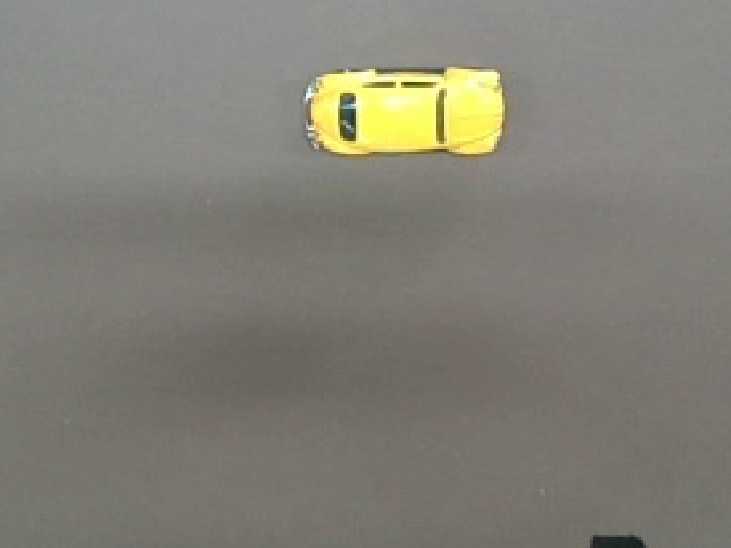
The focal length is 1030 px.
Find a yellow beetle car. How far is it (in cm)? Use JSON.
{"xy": [373, 110], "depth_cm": 55.1}
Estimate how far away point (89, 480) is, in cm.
61.8
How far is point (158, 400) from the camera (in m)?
0.609
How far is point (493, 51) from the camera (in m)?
0.577
